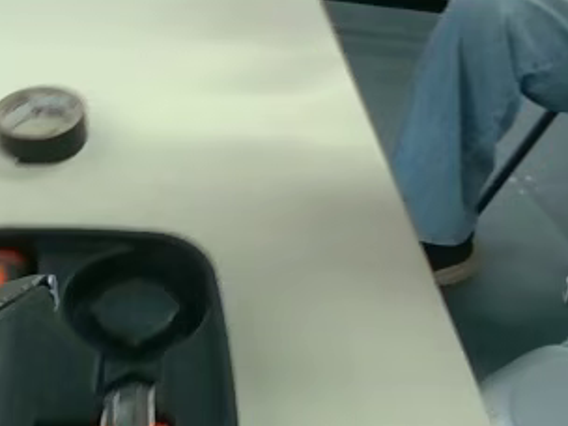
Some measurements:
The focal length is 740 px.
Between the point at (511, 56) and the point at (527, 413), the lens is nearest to the point at (527, 413).
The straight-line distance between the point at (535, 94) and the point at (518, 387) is 26.3 in.
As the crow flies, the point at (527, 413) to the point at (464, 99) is 26.1 in.
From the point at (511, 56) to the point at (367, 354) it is 31.6 in.
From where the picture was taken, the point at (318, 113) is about 17.6 in away.
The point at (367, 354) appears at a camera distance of 12.1 in.
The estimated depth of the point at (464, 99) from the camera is 41.4 in.
